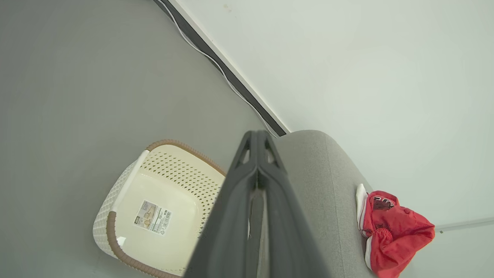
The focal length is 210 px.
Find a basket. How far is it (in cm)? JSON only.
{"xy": [151, 219], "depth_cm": 47.5}
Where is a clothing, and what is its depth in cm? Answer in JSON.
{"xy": [396, 230], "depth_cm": 50.3}
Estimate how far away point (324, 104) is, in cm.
92.1
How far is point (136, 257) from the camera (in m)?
0.421
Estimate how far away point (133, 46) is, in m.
0.598
